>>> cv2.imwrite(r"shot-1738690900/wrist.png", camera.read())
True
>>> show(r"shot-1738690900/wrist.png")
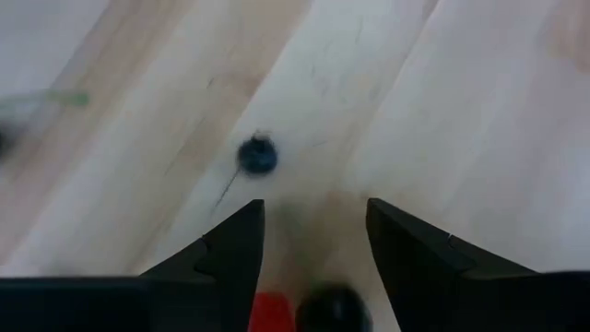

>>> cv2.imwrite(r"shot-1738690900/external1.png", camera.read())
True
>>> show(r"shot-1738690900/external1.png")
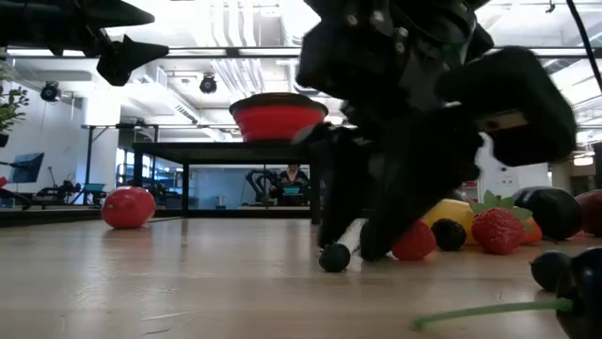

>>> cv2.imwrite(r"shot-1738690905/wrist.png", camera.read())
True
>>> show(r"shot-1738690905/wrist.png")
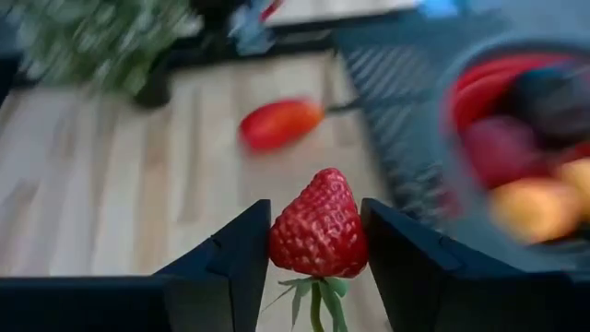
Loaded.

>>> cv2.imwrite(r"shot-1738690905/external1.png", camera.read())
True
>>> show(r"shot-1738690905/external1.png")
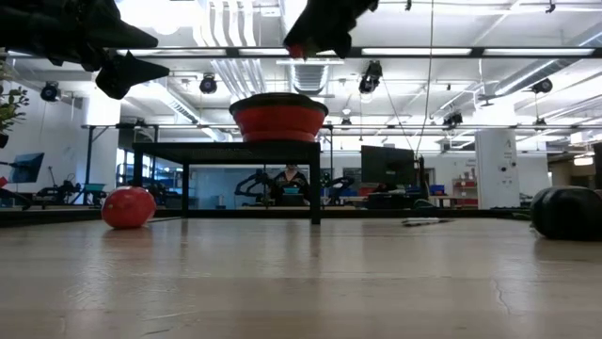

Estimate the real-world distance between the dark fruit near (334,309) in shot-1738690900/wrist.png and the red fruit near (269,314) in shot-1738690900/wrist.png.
Straight line: 2.2 centimetres.
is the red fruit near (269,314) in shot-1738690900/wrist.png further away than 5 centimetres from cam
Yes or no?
Yes
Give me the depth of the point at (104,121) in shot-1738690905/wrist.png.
It's 45.5 centimetres away.
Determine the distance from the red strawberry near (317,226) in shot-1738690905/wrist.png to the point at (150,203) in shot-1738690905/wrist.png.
Looks like 35.3 centimetres.
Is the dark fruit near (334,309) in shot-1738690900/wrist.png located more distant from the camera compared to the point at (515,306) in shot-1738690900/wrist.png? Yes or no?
Yes
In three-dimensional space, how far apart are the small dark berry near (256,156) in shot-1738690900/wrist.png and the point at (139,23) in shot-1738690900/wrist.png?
Around 7.5 centimetres.
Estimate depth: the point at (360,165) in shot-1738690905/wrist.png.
About 41.2 centimetres from the camera.
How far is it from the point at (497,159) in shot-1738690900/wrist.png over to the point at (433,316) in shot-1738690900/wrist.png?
Straight line: 7.5 centimetres.
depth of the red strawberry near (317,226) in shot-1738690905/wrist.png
Around 9.0 centimetres.
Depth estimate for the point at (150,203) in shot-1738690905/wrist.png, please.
That's 38.5 centimetres.
